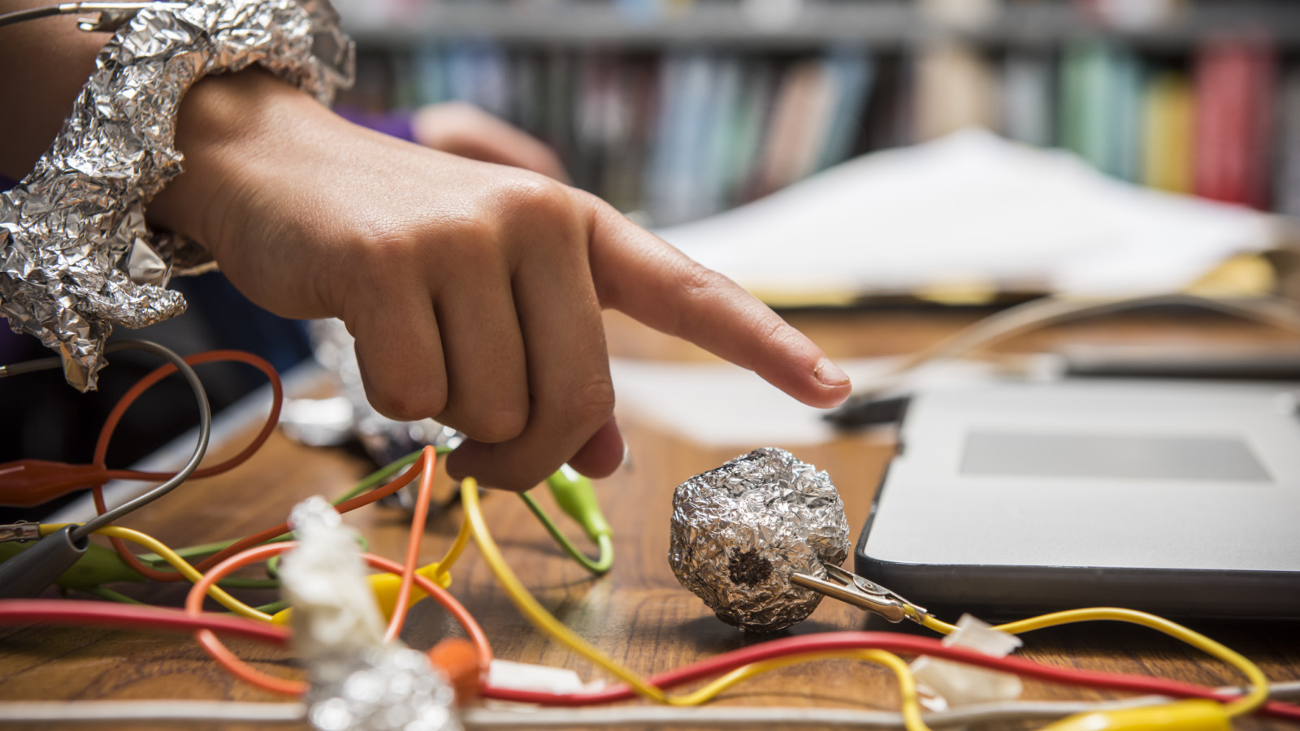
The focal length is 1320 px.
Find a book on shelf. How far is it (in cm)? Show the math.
Location: (1234, 121)
Opposite edges: (1232, 202), (1235, 39)
Size in pixels = √((1235 - 1232)² + (202 - 39)²) = 163 px
Real size ≈ 22.0 cm
Distance = focal length · real size / size in pixels = 1320 · 22.0 / 163 = 178.2 cm
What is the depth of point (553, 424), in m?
0.425
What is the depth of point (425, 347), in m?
0.404
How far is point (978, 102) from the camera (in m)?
1.822
